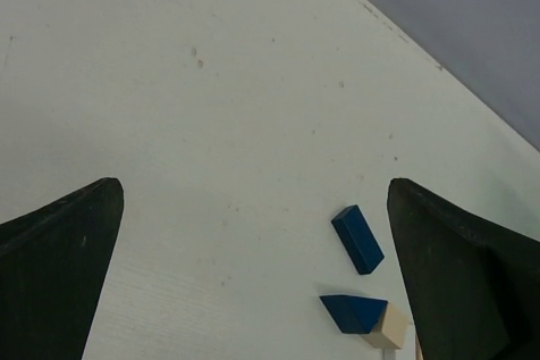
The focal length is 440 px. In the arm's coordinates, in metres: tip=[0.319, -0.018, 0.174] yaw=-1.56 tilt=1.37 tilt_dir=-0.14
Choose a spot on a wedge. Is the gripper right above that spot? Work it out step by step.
Wedge: pixel (354, 312)
Where the gripper would land: (92, 281)
Offset right in the image ≈ 0.206 m
Offset up in the image ≈ -0.008 m
Image right, in the arm's axes = (cos(yaw), sin(yaw)) = (cos(-1.56), sin(-1.56)) = (0.011, -1.000)
Image up, in the arm's axes = (-sin(yaw), cos(yaw)) = (1.000, 0.011)
Move = offset right × image right + offset up × image up = 0.206 × (0.011, -1.000) + (-0.008) × (1.000, 0.011) = (-0.006, -0.206) m
Target = tip + move = (0.319, -0.018) + (-0.006, -0.206) = (0.313, -0.224) m
Length of the move = √((-0.006)² + (-0.206)²) = 0.206 m
Lined up (within 0.02 m)? 0.206 ≥ 0.02, so no
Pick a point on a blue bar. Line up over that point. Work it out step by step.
Blue bar: pixel (359, 240)
Where the gripper would land: (92, 281)
Offset right in the image ≈ 0.230 m
Offset up in the image ≈ 0.058 m
Image right, in the arm's axes = (cos(yaw), sin(yaw)) = (cos(-1.56), sin(-1.56)) = (0.011, -1.000)
Image up, in the arm's axes = (-sin(yaw), cos(yaw)) = (1.000, 0.011)
Move = offset right × image right + offset up × image up = 0.230 × (0.011, -1.000) + 0.058 × (1.000, 0.011) = (0.061, -0.229) m
Target = tip + move = (0.319, -0.018) + (0.061, -0.229) = (0.380, -0.247) m
Length of the move = √(0.061² + (-0.229)²) = 0.237 m
Lined up before the move (within 0.02 m)? 0.237 ≥ 0.02, so no
